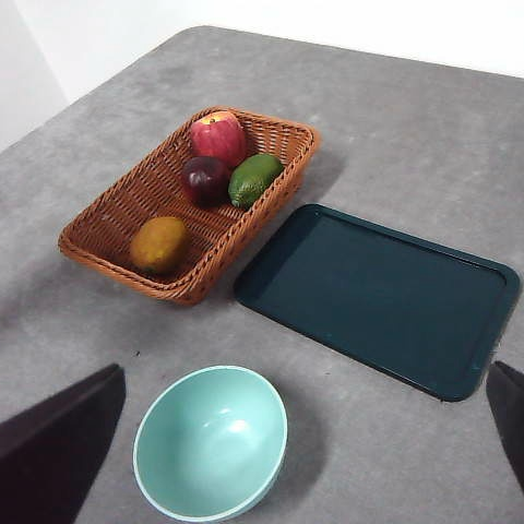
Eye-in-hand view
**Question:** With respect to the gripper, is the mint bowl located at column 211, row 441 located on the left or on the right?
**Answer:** I'd say left.

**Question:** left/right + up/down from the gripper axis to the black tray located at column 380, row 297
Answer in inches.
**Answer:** It's 3.0 in to the right and 5.7 in down.

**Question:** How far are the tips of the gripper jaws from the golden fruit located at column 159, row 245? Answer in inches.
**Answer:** It measures 17.3 in.

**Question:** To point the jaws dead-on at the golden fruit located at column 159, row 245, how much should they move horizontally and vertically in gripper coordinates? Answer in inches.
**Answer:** To line the gripper up with the golden fruit located at column 159, row 245 in its own frame, it should move 6.2 in to the left and 4.1 in down.

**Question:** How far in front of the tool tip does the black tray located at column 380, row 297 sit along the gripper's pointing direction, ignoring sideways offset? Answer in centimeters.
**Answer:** 35.2 cm more.

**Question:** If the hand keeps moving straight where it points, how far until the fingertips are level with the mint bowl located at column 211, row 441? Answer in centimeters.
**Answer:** Approximately 23.7 cm.

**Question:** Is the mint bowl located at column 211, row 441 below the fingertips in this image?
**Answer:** Yes.

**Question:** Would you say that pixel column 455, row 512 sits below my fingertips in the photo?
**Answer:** Yes.

